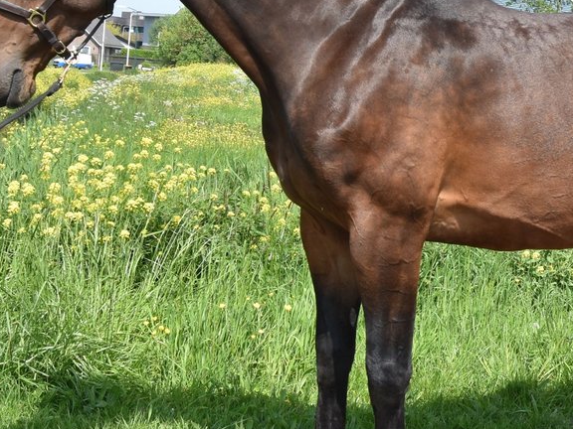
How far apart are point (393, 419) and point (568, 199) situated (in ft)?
3.75

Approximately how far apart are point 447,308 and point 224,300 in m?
1.38

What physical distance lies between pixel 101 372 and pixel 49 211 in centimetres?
170

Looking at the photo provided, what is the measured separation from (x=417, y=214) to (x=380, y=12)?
83 cm

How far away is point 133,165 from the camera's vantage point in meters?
6.84

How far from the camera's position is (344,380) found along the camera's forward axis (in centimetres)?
409

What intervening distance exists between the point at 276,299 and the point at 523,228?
2233 millimetres

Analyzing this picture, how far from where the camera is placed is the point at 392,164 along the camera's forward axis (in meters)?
3.50

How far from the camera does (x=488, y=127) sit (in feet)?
12.0

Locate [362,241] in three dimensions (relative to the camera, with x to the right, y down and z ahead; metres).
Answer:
(0.29, 0.10, 3.55)

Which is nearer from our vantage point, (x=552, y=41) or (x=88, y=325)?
(x=552, y=41)

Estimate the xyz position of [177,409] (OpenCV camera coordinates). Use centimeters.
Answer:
(-52, 95, 472)

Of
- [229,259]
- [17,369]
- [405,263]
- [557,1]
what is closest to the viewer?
[405,263]

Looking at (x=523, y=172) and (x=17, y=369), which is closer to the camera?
(x=523, y=172)

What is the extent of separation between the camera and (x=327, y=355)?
13.3 ft

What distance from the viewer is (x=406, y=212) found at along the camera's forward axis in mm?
3542

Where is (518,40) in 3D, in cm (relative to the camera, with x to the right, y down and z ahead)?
(97, -73, 375)

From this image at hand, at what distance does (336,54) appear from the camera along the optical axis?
142 inches

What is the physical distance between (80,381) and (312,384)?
3.88ft

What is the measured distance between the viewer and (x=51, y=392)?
4.83 meters

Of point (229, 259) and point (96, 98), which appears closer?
point (229, 259)

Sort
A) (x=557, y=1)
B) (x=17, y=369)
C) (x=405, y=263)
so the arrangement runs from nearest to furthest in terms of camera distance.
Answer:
1. (x=405, y=263)
2. (x=17, y=369)
3. (x=557, y=1)

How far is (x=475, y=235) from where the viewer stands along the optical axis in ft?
12.4
